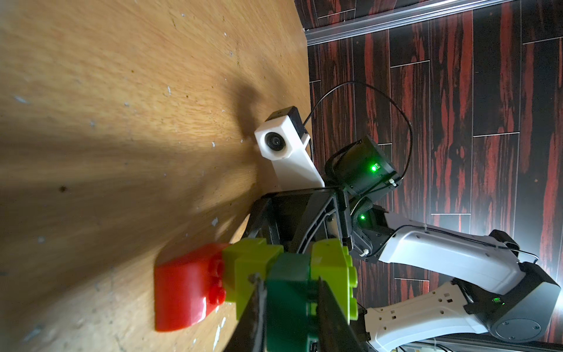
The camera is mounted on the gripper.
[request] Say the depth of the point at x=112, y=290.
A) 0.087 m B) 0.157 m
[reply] A)
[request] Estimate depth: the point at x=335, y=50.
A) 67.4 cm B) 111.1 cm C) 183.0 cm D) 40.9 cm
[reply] A)
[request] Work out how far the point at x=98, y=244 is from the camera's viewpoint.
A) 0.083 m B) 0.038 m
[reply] A)
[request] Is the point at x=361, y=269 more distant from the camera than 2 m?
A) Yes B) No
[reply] B)
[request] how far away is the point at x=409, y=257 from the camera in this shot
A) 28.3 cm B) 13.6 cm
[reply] A)
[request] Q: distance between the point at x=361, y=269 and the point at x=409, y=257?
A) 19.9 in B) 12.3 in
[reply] A)
